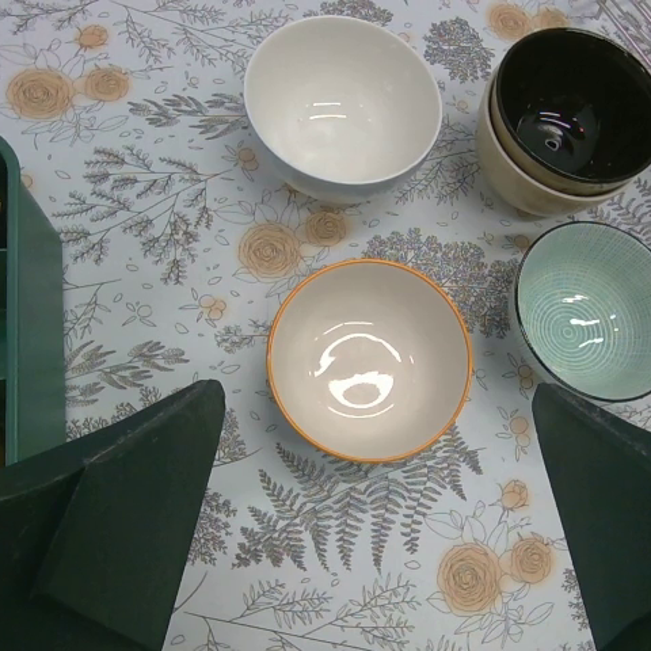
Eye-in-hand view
### Give me the direct distance from the dark brown bowl at column 581, row 111 to the white bowl at column 343, row 102. Use cm. Answer in a sentence.
distance from the dark brown bowl at column 581, row 111 to the white bowl at column 343, row 102 is roughly 16.3 centimeters

### depth of the white bowl at column 343, row 102
Use cm. Answer in a sentence.
The white bowl at column 343, row 102 sits 35.2 centimeters from the camera.

### The dark brown bowl at column 581, row 111 width? Use cm. Answer in a sentence.
The breadth of the dark brown bowl at column 581, row 111 is about 11.0 centimeters.

